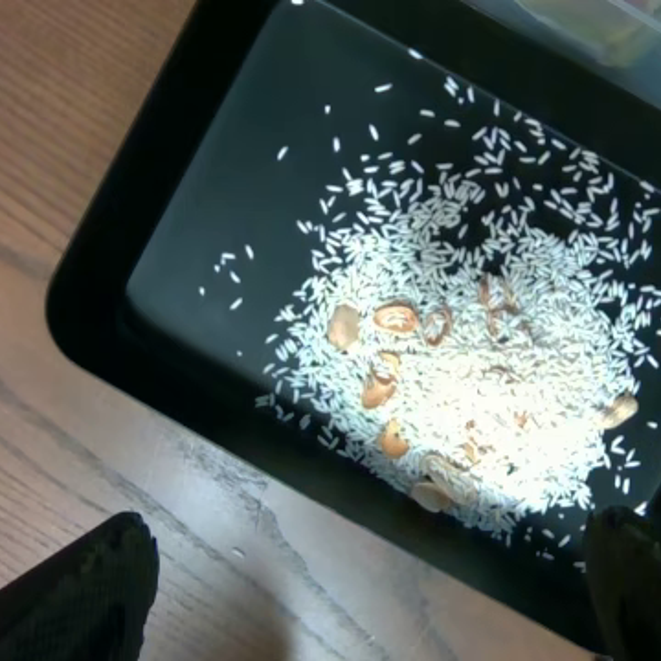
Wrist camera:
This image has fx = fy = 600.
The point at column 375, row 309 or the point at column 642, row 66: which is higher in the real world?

point at column 642, row 66

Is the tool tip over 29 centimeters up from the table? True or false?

false

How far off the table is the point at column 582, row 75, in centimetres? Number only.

3.3

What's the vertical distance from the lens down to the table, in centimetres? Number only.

26.0

